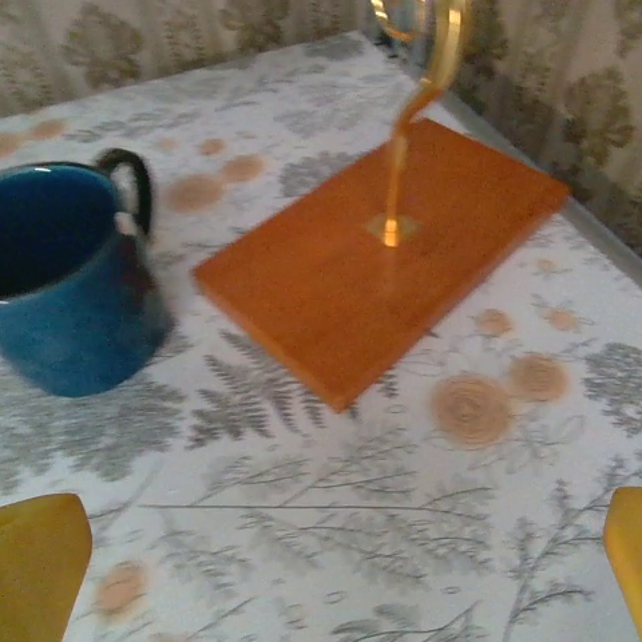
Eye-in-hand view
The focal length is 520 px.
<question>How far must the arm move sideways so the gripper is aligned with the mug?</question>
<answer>left 16.0 centimeters</answer>
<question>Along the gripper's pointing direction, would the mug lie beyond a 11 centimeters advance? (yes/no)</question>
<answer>yes</answer>
